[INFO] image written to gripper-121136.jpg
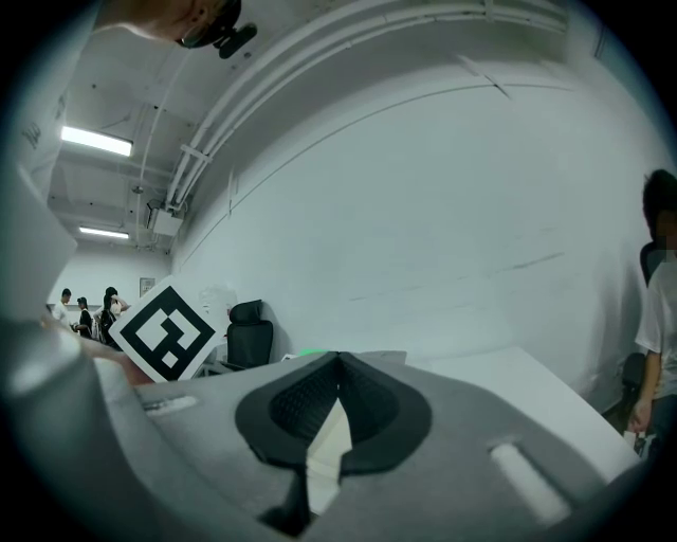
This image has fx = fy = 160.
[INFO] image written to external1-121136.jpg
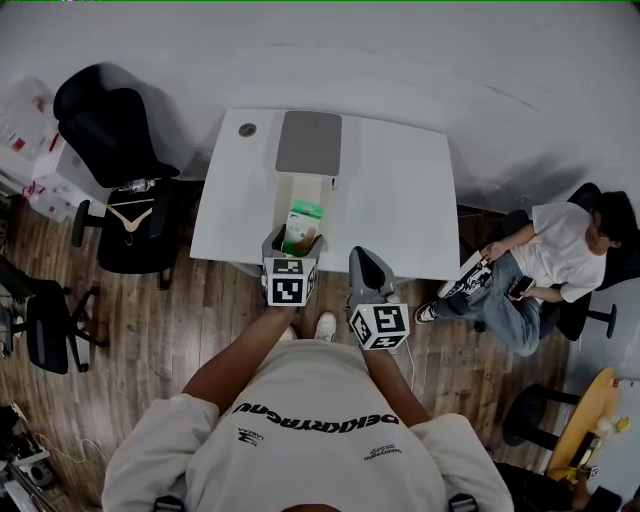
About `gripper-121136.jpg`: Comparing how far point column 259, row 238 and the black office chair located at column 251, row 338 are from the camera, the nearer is the black office chair located at column 251, row 338.
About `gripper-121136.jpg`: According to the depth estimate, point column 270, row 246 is 1066 mm from the camera.
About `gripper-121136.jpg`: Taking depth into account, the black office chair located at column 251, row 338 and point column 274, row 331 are 162 mm apart.
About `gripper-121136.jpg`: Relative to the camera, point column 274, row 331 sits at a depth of 994 mm.
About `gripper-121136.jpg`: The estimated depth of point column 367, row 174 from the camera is 764 mm.
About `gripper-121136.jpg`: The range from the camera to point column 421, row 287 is 615 mm.
